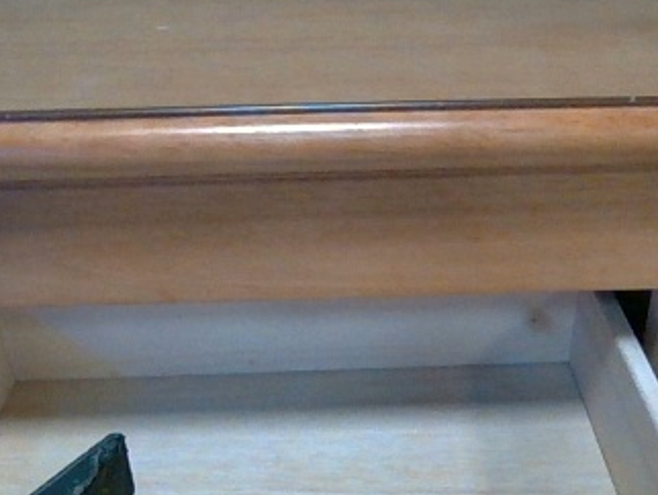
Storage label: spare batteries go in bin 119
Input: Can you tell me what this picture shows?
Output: A piece of brown wooden furniture with an open, pale-lined drawer beneath its top, and a dark pointed tip poking in at the lower left.
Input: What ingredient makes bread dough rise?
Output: Yeast
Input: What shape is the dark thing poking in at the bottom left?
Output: It looks like a pointed wedge, roughly triangular.
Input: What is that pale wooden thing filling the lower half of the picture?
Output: An open drawer
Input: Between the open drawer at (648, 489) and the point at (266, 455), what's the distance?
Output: Straight line: 18.6 cm.
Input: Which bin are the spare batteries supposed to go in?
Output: The spare batteries go in bin 119.
